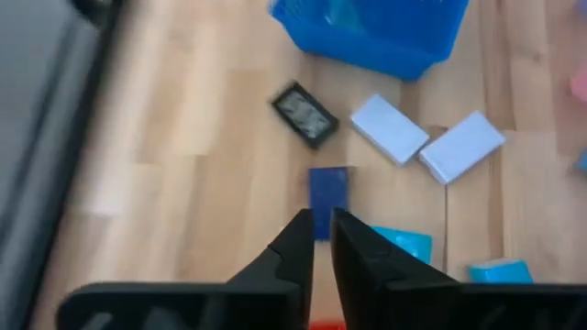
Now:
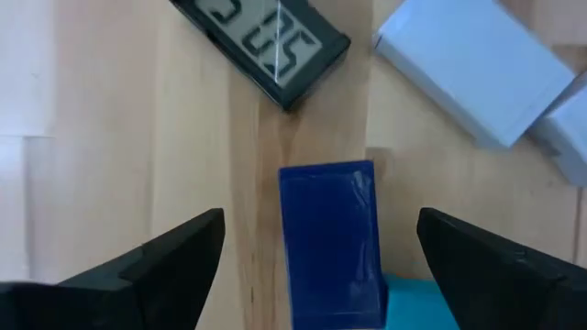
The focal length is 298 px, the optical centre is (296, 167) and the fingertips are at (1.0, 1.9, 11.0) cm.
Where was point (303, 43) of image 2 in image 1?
[321, 121]
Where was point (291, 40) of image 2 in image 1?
[316, 120]
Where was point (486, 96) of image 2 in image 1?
[393, 143]
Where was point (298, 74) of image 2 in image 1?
[318, 133]
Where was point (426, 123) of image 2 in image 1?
[374, 156]
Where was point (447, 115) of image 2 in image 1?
[381, 153]
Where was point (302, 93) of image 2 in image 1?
[320, 141]
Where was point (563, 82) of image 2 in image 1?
[423, 139]
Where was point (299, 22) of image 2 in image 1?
[320, 113]
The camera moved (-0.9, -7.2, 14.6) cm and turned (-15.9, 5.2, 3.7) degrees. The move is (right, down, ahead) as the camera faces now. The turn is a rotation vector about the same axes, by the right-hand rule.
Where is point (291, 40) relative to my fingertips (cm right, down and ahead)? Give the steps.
Match in image 1: (316, 120)
Lens distortion: small, but the parallax is too slight for a reliable depth
Depth ≈ 10.7 cm
Right of the camera = (x - centre x) * depth / focal length = (291 - 296) * 10.7 / 298 = -0.2 cm
Down from the camera = (y - centre y) * depth / focal length = (40 - 167) * 10.7 / 298 = -4.6 cm
Offset = (right, down, depth) - fingertips = (-0.2, -4.6, 10.7) - (1.0, 1.9, 11.0) = (-1.2, -6.5, -0.3) cm
Would the fingertips close on that exact spot? no
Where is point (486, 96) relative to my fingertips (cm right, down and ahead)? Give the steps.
Match in image 1: (393, 143)
Lens distortion: small
Corrected for the turn = (393, 143) rotated by (15.9, -5.2, -3.7) degrees = (365, 52)
Disparity in x = 365 - 486 = -121 px
Pixels from centre = 365 - 296 = 69 px
Depth = (focal length * move right - pixels from centre * move ahead) / disparity = (298 * (-0.9) - 69 * 14.6) / (-121) = (-268.2 - 1007.4) / (-121) = -1275.6 / (-121) = 10.5 cm
Right of the camera ≈ 6.8 cm
Down from the camera ≈ -2.6 cm
Offset = (right, down, depth) - fingertips = (6.8, -2.6, 10.5) - (1.0, 1.9, 11.0) = (5.8, -4.5, -0.5) cm
Would the fingertips close on that exact spot? no
